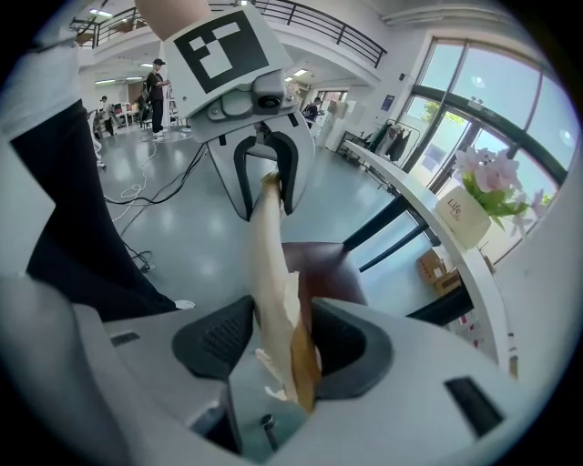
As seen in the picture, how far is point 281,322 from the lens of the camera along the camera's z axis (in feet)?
0.235

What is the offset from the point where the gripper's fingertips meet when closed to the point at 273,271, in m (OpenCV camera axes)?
(0.000, -0.028, -0.021)

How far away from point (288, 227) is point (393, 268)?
118.1 cm

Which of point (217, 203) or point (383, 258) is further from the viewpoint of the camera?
point (217, 203)

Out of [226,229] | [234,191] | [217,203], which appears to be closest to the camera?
[234,191]

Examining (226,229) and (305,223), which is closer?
(226,229)

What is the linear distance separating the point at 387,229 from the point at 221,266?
2.027m

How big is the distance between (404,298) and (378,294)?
0.383 meters

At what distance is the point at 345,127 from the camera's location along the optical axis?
11.384 ft

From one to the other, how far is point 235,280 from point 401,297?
1.416 meters

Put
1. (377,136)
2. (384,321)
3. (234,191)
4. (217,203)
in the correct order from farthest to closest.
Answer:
(377,136)
(217,203)
(234,191)
(384,321)

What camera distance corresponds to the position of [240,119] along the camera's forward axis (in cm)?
9.9

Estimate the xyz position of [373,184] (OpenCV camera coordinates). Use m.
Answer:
(2.157, -1.157, 2.905)

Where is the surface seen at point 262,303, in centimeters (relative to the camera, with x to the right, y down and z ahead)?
(-1.5, 4.9, 8.6)

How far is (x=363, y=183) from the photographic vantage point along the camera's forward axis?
266.2 cm

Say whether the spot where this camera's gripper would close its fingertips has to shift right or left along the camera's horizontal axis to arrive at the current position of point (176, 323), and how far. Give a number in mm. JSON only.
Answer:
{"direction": "left", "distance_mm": 43}

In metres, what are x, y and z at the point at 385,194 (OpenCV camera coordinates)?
(2.352, -0.878, 2.736)

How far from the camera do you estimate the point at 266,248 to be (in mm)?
98

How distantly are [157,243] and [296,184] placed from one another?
1.062 meters

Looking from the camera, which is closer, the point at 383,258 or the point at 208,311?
the point at 208,311

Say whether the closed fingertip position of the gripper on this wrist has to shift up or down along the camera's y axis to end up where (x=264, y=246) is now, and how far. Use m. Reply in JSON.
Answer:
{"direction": "up", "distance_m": 0.042}

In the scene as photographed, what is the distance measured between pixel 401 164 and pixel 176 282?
4279 mm

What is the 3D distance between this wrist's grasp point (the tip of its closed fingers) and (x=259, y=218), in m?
0.067

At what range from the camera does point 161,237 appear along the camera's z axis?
2.515ft

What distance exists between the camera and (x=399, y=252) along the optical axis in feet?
4.558

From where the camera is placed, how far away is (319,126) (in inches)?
152.49

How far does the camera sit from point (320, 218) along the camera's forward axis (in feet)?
4.497
